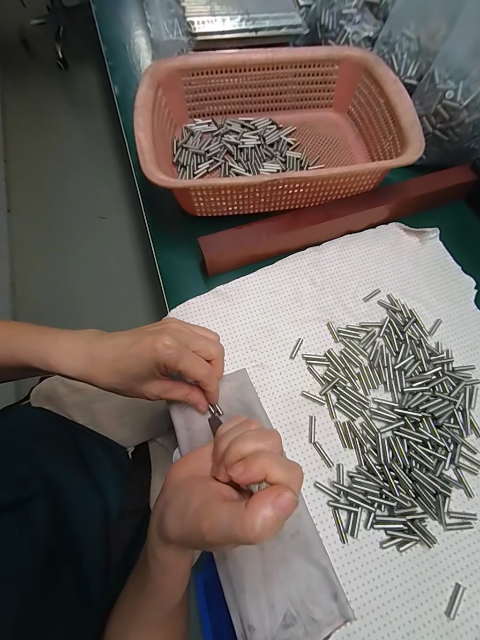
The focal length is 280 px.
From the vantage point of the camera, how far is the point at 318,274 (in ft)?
1.028

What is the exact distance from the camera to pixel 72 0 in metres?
1.662

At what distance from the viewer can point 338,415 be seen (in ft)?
0.825

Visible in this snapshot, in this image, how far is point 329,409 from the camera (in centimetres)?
25.4

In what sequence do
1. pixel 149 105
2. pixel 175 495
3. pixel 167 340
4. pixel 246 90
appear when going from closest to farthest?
pixel 175 495, pixel 167 340, pixel 149 105, pixel 246 90

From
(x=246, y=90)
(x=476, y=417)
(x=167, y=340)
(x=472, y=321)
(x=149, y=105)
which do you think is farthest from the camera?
(x=246, y=90)

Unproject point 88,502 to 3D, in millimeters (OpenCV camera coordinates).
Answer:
(-142, 173, 279)

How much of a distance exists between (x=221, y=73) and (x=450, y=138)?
0.989ft

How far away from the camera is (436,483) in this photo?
21.9 centimetres

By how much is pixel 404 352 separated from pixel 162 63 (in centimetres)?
44.2

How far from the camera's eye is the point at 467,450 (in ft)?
0.770

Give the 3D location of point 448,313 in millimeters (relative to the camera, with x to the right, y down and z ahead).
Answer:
(229, -7, 288)

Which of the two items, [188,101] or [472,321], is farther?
[188,101]

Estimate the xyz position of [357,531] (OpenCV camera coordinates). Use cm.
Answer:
(9.4, 16.7, 21.5)

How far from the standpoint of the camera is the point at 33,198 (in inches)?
60.28

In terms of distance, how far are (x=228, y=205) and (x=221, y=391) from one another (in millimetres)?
202

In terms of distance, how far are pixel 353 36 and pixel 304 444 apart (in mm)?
551

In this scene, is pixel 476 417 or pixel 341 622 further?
pixel 476 417

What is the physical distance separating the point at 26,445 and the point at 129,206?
1606 millimetres

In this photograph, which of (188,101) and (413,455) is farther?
(188,101)

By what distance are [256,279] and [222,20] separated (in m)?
0.325

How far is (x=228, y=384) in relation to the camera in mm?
264

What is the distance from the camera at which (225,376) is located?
0.876 ft
